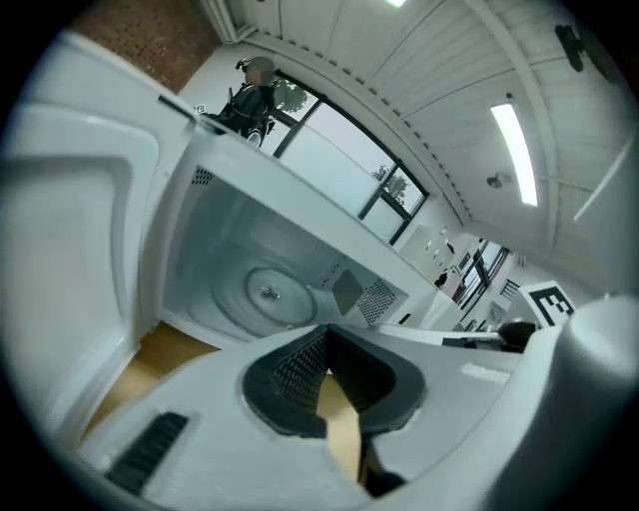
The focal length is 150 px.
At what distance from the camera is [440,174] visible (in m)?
2.05

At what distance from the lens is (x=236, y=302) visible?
22.5 centimetres

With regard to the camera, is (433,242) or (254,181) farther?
(433,242)

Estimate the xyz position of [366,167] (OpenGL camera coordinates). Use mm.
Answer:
(714, 1398, -2228)

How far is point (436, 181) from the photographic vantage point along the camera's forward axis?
209.8 cm

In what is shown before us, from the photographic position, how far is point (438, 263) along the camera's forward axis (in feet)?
7.45

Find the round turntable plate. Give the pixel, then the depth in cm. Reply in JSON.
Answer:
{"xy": [268, 295], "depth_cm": 29.1}

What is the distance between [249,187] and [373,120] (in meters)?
2.69

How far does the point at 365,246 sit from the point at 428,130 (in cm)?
264.8

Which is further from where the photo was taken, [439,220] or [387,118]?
[439,220]

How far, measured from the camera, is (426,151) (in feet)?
6.19

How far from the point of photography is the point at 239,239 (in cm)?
36.3

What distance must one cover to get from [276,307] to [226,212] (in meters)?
0.22

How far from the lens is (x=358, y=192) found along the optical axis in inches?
92.61

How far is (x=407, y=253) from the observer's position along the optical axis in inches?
93.34

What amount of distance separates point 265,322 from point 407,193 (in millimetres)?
3032

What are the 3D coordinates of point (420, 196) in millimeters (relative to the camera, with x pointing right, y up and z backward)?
(1878, 1088, -2517)
